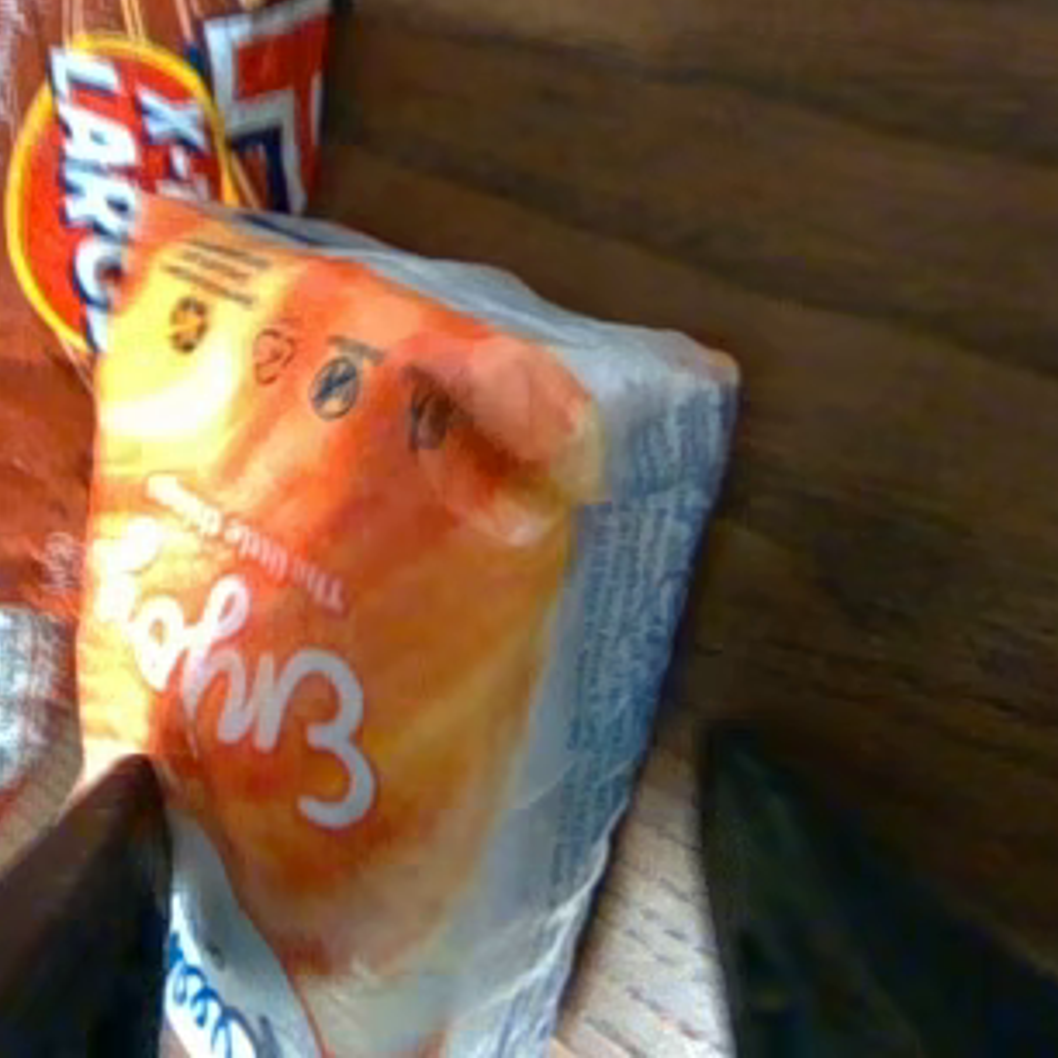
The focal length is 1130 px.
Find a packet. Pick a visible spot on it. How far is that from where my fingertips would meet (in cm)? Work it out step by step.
Where the fingertips would meet: at (405, 843), depth ≈ 9.5 cm
Packet: at (413, 454), depth ≈ 7.4 cm
Ahead = object depth − fingertip depth = 7.4 − 9.5 = -2.1 cm
Right of the fingertips ≈ 0.1 cm
Down from the fingertips ≈ -3.3 cm
Distance = √(ahead² + right² + down²) = √((-2.1)² + 0.1² + (-3.3)²) = 3.9 cm
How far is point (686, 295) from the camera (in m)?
0.10
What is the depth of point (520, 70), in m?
0.11
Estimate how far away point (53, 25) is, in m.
0.10
